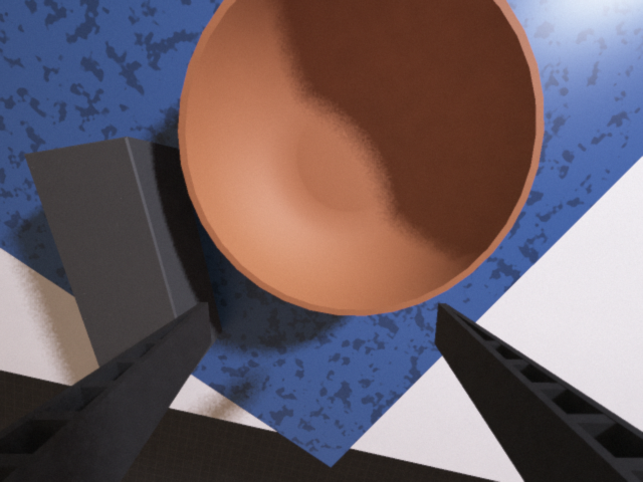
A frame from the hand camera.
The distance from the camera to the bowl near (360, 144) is 5.8 in.
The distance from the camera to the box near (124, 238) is 4.9 in.
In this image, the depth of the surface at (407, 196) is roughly 6.0 in.
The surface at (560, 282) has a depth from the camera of 6.5 in.
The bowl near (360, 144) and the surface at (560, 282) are 5.8 in apart.
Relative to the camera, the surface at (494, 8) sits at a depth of 4.0 in.
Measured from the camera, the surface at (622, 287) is 6.5 in away.
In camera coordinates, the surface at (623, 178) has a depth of 6.0 in.
